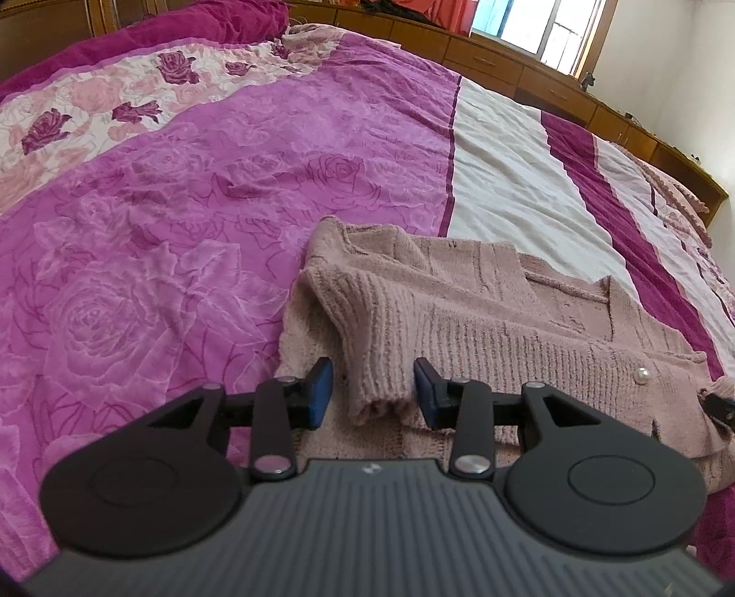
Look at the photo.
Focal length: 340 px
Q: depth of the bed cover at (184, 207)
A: Roughly 26.1 centimetres.
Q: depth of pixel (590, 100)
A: Roughly 183.1 centimetres.
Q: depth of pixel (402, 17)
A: Roughly 179.1 centimetres.
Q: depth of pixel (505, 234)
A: Roughly 36.7 centimetres.
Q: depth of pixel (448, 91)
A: Roughly 82.5 centimetres.
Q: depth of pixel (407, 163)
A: Roughly 46.4 centimetres.
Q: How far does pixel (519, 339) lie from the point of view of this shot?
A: Maybe 19.1 centimetres.
